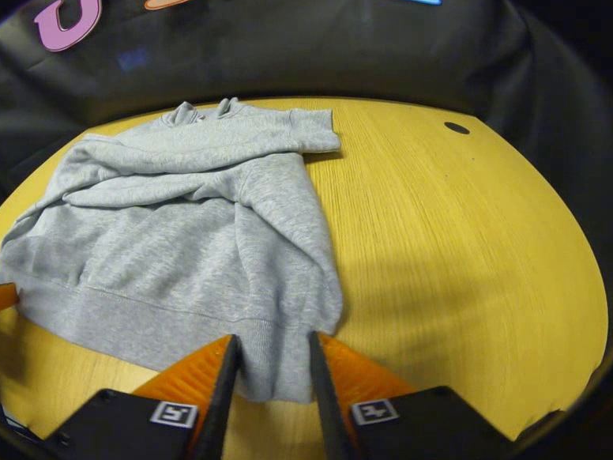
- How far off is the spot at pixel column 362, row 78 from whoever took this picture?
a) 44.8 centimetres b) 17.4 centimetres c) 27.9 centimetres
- a)
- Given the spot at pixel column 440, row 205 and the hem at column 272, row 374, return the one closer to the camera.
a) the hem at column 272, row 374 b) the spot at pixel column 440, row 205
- a)
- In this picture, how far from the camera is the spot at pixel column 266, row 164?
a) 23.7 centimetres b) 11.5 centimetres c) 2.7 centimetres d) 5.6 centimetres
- a)
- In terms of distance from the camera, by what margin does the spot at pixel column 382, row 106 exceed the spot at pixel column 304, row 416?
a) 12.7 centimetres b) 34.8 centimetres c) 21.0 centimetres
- b)
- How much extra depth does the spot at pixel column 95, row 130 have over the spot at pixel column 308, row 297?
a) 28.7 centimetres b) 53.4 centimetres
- a)
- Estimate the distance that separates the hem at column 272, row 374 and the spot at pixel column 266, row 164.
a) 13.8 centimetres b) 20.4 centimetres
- b)
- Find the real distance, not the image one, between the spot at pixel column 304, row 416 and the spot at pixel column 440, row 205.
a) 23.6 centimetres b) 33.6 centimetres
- a)
